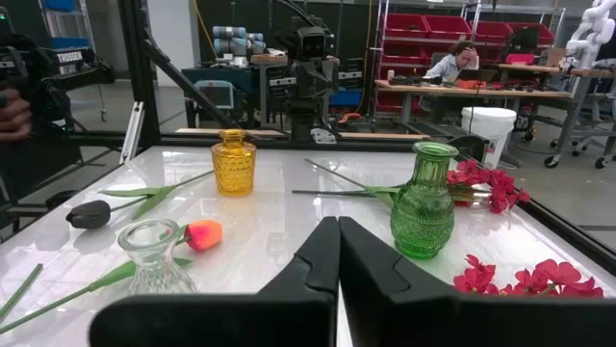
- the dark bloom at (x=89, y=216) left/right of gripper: Left
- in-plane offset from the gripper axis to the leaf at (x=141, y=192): 26.2 cm left, 13.1 cm down
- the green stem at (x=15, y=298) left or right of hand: Left
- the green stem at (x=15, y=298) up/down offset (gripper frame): 15.4 cm down
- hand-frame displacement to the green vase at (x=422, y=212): 11.5 cm right, 10.5 cm down, 21.4 cm forward
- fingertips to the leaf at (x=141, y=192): 43.9 cm
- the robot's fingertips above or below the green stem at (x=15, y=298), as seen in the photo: Above
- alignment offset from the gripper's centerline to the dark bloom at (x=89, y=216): 28.5 cm left, 12.6 cm down
